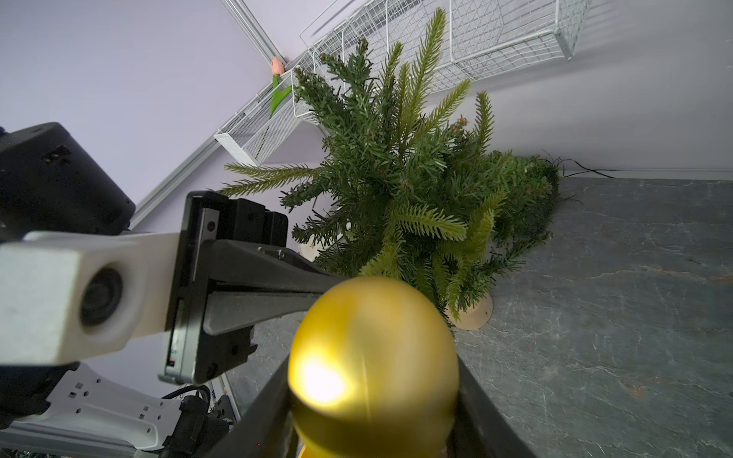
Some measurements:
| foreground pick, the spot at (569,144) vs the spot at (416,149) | the spot at (416,149) |
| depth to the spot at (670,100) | 34.3 centimetres |
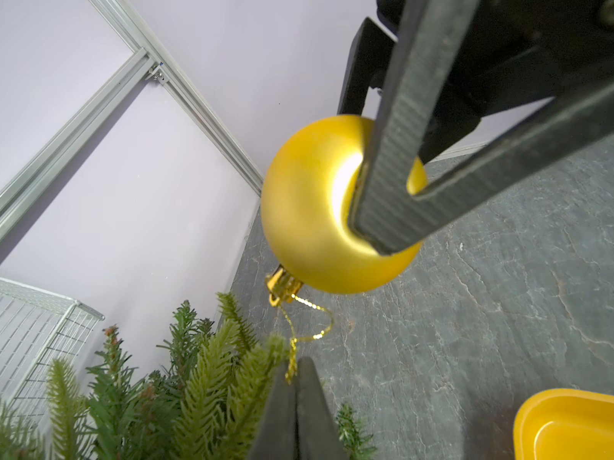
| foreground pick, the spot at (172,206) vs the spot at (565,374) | the spot at (565,374) |
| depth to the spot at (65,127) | 37.5 centimetres |
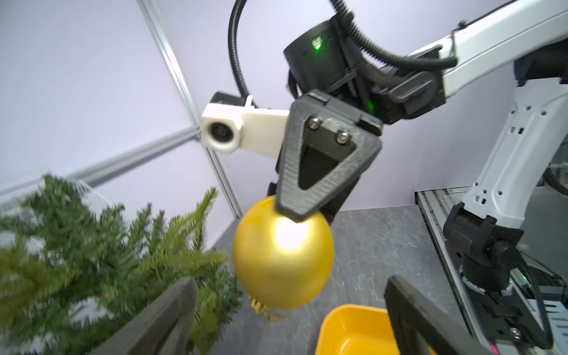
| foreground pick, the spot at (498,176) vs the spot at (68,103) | the spot at (498,176) |
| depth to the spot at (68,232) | 20.9 centimetres |
